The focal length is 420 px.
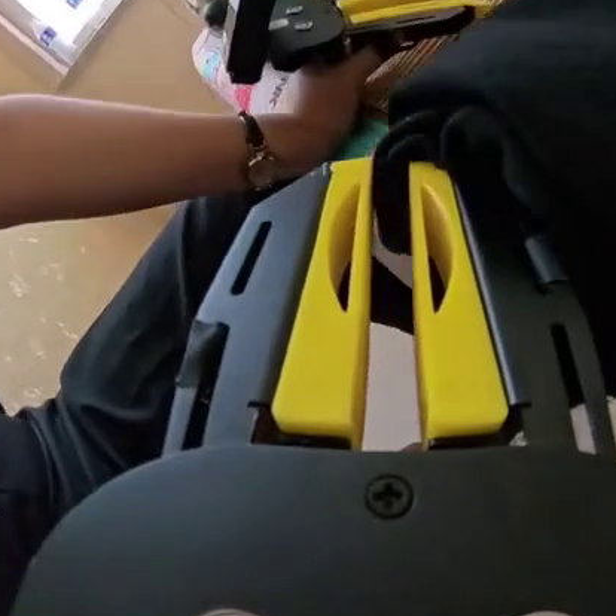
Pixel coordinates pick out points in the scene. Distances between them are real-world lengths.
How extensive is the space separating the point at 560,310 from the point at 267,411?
0.185 ft

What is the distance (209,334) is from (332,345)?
24 millimetres

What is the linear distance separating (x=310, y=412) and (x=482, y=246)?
0.05 m

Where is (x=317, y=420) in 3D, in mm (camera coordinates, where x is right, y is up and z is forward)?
(1, -18, 69)

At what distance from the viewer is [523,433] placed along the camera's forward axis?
0.200 ft

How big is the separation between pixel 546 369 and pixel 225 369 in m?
0.06

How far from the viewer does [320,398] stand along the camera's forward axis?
0.235 ft

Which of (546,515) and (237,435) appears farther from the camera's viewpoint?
(237,435)

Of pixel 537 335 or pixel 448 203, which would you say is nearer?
pixel 537 335

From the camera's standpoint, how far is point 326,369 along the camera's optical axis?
7.4cm

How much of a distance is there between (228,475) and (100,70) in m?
1.78

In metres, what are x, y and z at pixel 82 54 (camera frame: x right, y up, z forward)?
(-0.928, 0.884, 1.320)

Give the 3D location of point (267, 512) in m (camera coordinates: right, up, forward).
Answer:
(-0.006, -0.027, 0.055)

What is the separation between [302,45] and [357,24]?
48 millimetres

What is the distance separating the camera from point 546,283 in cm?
7.6

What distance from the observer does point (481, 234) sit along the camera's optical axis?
0.09 m

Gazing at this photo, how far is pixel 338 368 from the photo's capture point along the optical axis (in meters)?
0.07

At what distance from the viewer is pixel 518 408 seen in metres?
0.06

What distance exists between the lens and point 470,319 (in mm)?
75

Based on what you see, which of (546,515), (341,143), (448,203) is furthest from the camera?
(341,143)

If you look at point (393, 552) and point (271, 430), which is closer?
point (393, 552)

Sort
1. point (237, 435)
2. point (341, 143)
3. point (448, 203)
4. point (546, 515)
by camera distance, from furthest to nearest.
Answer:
point (341, 143) → point (448, 203) → point (237, 435) → point (546, 515)

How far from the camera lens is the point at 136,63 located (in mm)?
1364
